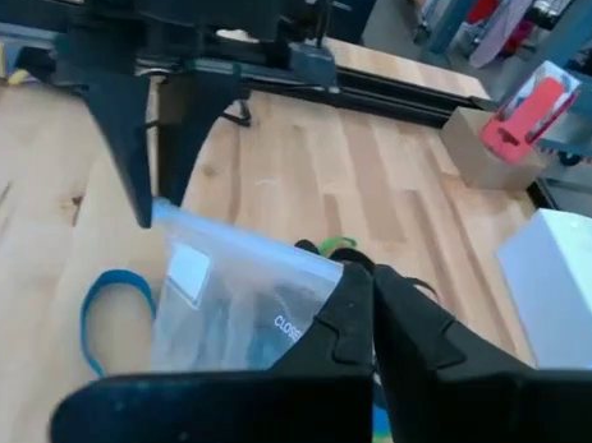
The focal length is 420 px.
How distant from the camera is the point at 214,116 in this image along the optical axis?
203 millimetres

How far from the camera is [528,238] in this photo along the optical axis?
40.9cm

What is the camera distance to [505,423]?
0.039 m

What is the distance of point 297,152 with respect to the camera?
471 mm

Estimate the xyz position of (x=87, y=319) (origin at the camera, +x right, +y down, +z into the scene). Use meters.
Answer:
(-0.142, 0.068, 0.299)

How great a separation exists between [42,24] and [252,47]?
3.36 inches

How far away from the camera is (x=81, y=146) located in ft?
1.291

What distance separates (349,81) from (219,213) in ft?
0.976

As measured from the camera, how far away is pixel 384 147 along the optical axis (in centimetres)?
52.7

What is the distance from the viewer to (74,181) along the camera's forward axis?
0.368m

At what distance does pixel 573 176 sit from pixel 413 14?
4.900 feet

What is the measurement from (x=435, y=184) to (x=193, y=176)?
289 millimetres

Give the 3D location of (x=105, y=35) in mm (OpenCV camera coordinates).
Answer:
(-72, -71, 165)

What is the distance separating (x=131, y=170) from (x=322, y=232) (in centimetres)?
24.0

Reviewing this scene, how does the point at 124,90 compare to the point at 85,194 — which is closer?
the point at 124,90

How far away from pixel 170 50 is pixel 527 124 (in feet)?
1.436

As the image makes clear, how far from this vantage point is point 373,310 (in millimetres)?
83

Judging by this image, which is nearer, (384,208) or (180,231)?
(180,231)

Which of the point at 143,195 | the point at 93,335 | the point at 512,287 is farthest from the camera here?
the point at 512,287

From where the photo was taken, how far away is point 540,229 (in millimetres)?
396

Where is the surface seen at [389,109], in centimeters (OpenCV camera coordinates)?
(13.0, -15.5, 56.4)

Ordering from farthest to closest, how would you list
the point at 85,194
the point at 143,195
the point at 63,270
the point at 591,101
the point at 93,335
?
1. the point at 591,101
2. the point at 85,194
3. the point at 63,270
4. the point at 93,335
5. the point at 143,195

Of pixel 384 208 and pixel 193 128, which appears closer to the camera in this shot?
pixel 193 128
